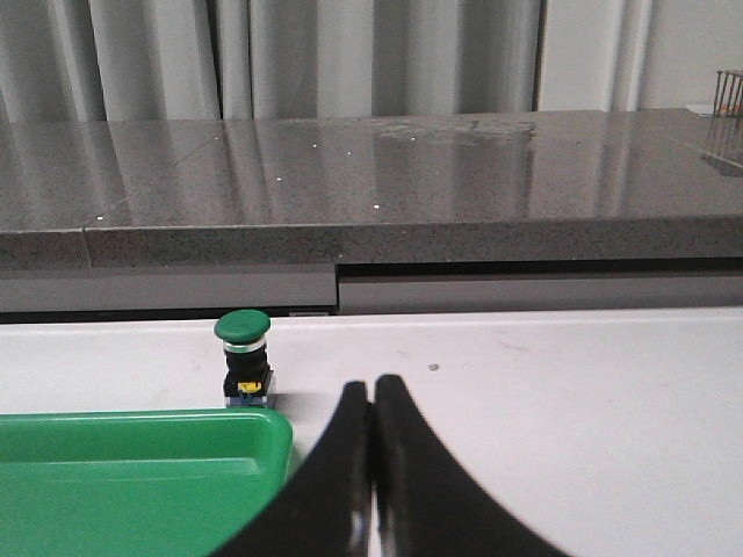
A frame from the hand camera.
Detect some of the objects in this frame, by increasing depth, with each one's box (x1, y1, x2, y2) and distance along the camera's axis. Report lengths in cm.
green tray: [0, 408, 291, 557]; 36.6 cm
black jar with green lid: [214, 310, 275, 407]; 39.7 cm

